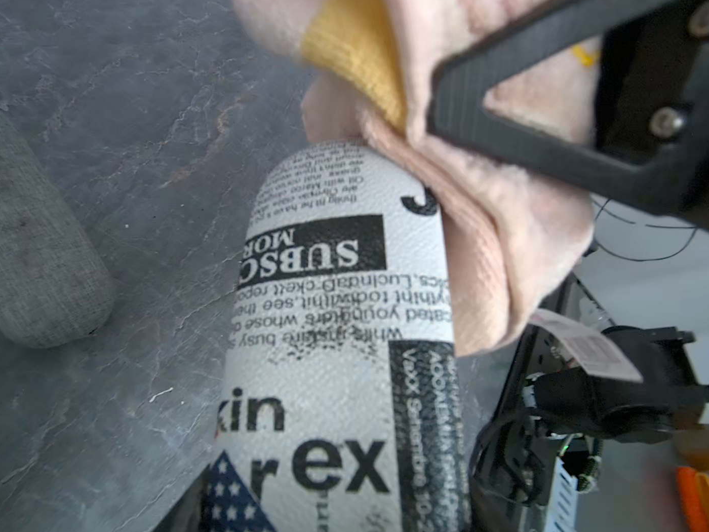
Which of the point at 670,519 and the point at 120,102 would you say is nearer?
the point at 120,102

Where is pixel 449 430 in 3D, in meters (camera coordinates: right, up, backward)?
(0.021, -0.034, -0.075)

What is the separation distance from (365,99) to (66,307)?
0.206 meters

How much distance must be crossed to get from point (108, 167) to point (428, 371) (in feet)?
0.989

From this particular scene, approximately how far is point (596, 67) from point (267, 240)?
10.4cm

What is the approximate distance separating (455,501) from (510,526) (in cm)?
1.1

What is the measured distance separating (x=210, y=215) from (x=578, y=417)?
0.402 meters

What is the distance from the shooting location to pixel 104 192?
0.255 m

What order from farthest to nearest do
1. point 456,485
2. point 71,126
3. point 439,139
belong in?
point 71,126 → point 439,139 → point 456,485

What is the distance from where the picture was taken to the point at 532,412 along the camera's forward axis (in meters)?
0.382

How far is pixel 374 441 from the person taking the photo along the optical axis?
7.1 cm

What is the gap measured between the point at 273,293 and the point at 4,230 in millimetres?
205

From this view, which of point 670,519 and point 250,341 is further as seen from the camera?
point 670,519

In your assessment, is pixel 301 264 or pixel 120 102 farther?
pixel 120 102

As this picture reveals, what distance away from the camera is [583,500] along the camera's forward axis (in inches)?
15.44

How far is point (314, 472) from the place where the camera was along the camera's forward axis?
0.070m

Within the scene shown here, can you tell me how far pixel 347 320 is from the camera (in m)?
0.081

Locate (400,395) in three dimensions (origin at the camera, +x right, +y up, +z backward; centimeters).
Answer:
(1.0, -2.7, -7.4)

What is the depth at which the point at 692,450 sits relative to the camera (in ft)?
1.827

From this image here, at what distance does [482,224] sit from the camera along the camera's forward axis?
0.104m

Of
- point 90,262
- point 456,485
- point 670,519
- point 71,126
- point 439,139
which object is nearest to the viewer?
point 456,485

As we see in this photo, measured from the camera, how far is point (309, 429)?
0.240ft

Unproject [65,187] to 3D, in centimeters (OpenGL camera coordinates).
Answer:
(-21.5, 5.4, -24.2)
